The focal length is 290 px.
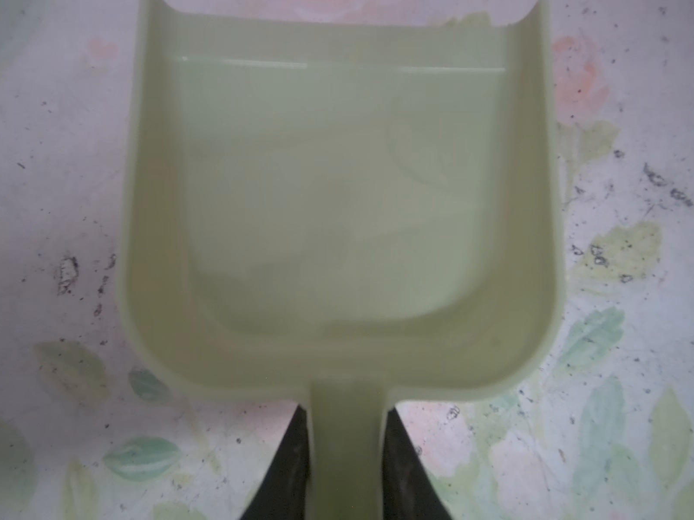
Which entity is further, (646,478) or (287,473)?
(646,478)

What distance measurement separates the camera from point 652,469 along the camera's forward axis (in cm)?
15.0

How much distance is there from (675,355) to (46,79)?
361mm

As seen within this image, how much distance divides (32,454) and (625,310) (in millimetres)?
307

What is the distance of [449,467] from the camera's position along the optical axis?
148mm

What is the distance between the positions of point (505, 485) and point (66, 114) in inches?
11.46

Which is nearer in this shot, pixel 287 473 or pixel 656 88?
pixel 287 473

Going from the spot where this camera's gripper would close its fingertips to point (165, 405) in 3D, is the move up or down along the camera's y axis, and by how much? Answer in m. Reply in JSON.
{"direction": "down", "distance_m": 0.020}

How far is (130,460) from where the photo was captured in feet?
0.481

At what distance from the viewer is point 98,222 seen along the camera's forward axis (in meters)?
0.152

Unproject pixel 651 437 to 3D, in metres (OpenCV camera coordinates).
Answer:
(0.154, 0.083, 0.150)

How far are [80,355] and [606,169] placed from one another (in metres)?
0.289

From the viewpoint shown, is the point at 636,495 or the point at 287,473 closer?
the point at 287,473

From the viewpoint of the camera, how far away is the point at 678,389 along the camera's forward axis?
0.497 ft

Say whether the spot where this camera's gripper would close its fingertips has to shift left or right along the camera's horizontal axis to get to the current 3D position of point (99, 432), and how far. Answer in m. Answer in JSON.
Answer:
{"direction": "left", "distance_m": 0.122}

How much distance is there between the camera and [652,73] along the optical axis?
0.160 metres

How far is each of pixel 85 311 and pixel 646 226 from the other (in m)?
0.296

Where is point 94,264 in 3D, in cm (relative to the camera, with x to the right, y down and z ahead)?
(-13.0, 0.2, 15.1)

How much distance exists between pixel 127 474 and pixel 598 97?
0.307 metres

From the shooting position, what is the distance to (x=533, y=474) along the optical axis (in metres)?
0.149

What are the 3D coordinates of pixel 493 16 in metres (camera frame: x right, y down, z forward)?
(0.083, -0.128, 0.161)

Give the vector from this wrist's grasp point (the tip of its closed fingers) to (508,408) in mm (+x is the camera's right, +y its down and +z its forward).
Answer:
(83, 22, 54)

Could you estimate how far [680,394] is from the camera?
0.151 m

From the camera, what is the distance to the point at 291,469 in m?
0.071

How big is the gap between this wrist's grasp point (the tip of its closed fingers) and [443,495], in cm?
9.3
